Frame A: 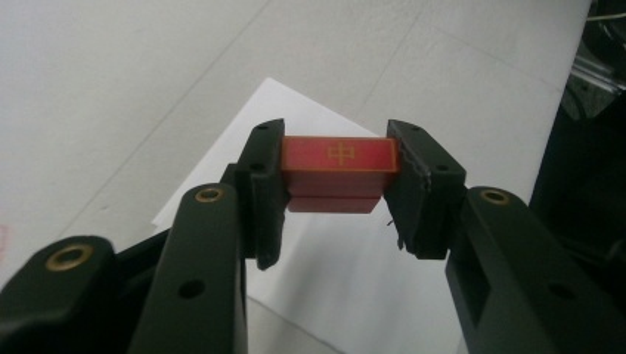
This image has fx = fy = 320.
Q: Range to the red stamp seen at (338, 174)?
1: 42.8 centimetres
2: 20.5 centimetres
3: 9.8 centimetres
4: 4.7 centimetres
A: 3
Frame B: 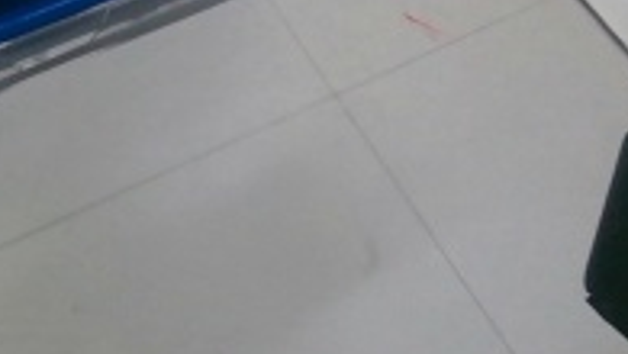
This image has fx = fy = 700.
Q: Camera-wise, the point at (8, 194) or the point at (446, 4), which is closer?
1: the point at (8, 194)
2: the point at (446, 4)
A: 1
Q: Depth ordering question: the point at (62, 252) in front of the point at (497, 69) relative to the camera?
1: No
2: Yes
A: 2
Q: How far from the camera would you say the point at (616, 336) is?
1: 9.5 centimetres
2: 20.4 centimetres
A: 2
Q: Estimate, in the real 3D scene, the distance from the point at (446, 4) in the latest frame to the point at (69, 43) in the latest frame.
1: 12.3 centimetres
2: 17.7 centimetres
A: 1
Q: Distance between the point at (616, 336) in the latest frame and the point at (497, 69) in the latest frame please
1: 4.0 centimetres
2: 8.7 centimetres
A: 2
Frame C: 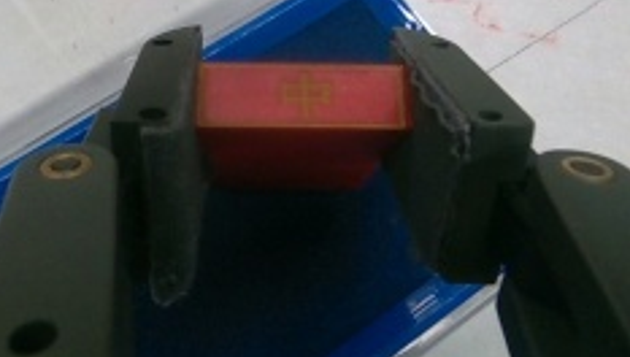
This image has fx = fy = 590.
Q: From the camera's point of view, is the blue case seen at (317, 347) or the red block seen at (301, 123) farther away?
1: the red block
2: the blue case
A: 2
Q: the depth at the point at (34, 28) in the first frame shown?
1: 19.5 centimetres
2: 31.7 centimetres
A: 1
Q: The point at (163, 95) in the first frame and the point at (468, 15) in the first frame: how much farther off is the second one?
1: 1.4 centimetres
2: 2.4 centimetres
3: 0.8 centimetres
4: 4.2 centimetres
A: 4
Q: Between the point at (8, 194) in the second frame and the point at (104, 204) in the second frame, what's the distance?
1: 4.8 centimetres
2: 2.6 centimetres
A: 2
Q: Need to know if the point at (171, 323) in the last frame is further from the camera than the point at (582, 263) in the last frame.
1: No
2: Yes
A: 2
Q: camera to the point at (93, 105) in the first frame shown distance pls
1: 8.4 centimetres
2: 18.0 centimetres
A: 2
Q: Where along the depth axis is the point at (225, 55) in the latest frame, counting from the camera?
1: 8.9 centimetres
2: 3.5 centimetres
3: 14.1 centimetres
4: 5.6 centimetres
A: 3
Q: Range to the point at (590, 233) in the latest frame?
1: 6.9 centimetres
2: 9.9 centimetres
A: 1
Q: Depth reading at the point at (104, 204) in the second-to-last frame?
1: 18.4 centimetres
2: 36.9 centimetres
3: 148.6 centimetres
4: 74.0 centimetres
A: 1
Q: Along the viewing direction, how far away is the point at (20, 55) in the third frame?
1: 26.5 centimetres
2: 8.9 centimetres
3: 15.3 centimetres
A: 3
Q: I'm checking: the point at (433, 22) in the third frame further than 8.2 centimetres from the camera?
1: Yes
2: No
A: 1
